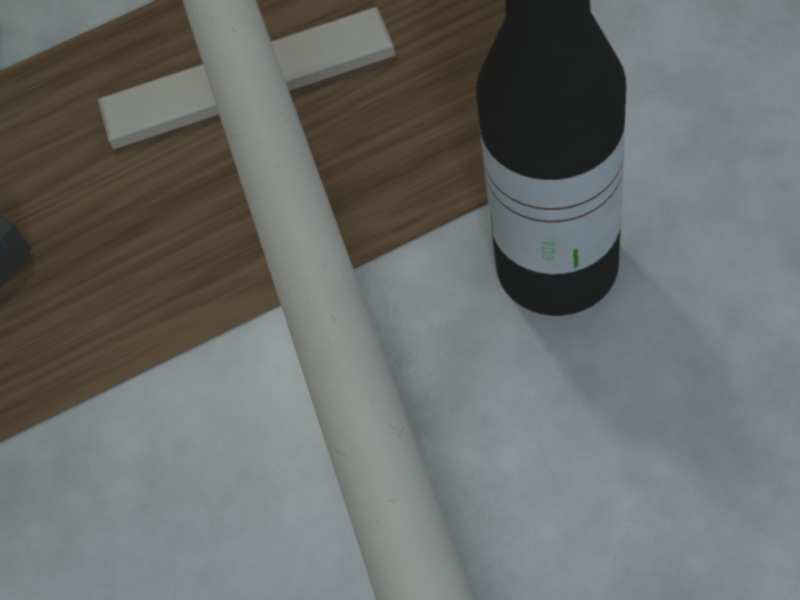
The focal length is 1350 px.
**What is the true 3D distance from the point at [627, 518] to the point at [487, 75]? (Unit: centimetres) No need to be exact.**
Roughly 21 centimetres.

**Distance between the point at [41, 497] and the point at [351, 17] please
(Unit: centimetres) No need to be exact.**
About 30 centimetres apart.

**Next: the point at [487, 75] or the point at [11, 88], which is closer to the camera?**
the point at [487, 75]

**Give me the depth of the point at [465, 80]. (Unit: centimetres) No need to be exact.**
About 72 centimetres.

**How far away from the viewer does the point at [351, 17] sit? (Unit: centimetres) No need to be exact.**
73 centimetres or so.

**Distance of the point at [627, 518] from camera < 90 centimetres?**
Yes.

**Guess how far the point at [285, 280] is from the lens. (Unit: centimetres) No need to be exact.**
Somewhere near 37 centimetres.

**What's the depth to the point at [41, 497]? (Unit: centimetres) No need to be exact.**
Maybe 63 centimetres.

